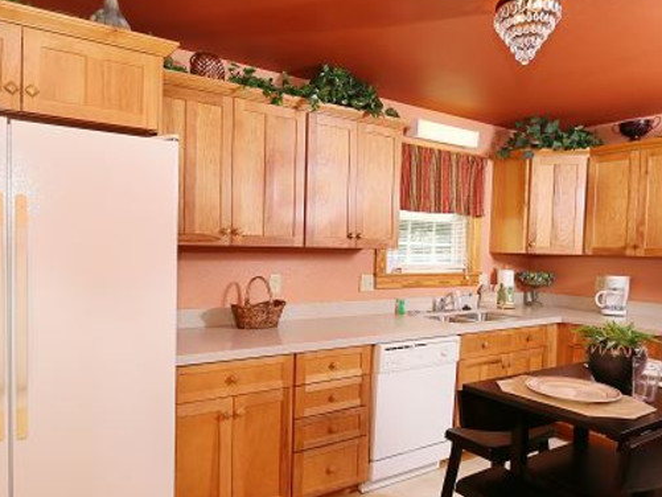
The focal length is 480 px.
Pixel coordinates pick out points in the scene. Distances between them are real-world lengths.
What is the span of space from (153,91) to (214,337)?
1.24 metres

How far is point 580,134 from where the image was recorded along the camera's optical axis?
13.4 ft

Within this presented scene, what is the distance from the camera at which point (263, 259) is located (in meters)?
3.00

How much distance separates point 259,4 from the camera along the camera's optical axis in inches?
85.8

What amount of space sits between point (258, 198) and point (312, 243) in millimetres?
428

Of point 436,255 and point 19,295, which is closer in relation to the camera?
point 19,295

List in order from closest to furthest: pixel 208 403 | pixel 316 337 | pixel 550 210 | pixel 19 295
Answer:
1. pixel 19 295
2. pixel 208 403
3. pixel 316 337
4. pixel 550 210

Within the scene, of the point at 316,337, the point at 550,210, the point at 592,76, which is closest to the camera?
the point at 316,337

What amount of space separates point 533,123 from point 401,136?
153 cm

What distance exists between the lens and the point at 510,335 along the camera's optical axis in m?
3.47

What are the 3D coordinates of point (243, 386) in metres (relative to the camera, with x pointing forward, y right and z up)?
(2.24, -0.41, -0.65)

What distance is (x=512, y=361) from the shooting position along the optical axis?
3487mm

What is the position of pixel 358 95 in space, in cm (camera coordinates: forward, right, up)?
(297, 16, 93)

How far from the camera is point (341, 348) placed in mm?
2574

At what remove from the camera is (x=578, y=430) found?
1952mm

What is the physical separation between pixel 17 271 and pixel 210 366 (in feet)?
2.97

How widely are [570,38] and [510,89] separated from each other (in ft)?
2.58

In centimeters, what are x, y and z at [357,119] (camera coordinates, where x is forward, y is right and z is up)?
(297, 15, 78)

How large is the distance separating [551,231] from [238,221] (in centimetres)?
275

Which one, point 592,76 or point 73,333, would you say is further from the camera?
point 592,76

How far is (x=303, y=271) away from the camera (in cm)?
318

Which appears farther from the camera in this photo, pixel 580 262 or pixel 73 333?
pixel 580 262

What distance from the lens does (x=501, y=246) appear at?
4252 millimetres
